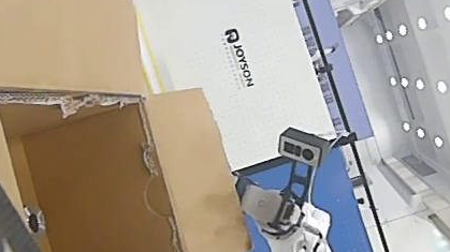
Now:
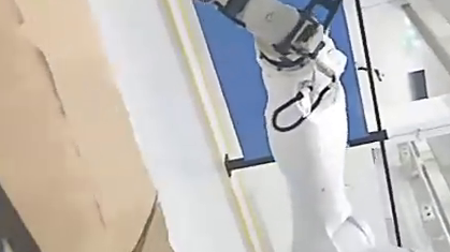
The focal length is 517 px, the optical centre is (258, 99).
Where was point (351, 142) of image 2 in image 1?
out of view
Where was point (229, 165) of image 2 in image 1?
out of view
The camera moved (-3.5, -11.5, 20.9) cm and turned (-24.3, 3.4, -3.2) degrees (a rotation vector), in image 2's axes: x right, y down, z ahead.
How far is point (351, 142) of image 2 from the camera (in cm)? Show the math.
Match in image 1: out of view, so can't triangulate
Estimated depth ~ 363.8 cm
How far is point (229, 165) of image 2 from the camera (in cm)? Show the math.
Match in image 1: out of view, so can't triangulate
Estimated depth ~ 364.5 cm
